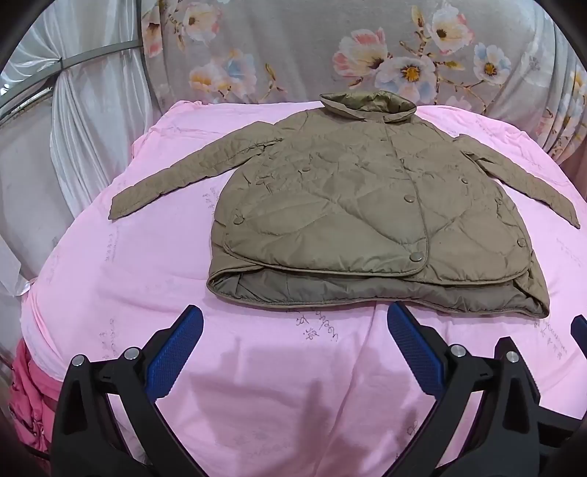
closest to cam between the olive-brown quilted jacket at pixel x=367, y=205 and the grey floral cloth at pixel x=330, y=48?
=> It's the olive-brown quilted jacket.
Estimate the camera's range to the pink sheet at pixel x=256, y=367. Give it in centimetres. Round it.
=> Roughly 18 cm from the viewpoint.
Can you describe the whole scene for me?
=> An olive-brown quilted jacket lies spread out on a pink sheet with its sleeves stretched to either side. Behind it hangs a grey cloth with a floral pattern, and there is pale fabric by a rail at the left. Black gripper parts with blue pads reach in from the bottom of the photo.
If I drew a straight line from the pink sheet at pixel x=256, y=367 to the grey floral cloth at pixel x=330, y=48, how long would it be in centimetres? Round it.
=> That's roughly 79 cm.
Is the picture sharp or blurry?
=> Mostly sharp
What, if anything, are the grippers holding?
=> The grippers don't appear to be holding anything.
